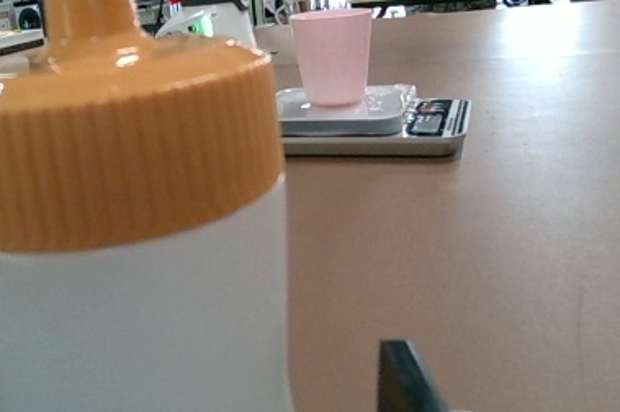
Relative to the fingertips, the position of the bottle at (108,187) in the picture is higher.
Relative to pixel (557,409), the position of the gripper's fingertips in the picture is higher.
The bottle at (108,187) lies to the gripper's left.
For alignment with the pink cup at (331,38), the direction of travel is right.
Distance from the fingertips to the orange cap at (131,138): 93 millimetres.
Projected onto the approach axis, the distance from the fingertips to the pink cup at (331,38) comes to 412 millimetres.
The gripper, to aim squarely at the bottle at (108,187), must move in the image up.
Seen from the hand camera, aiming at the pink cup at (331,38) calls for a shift up.
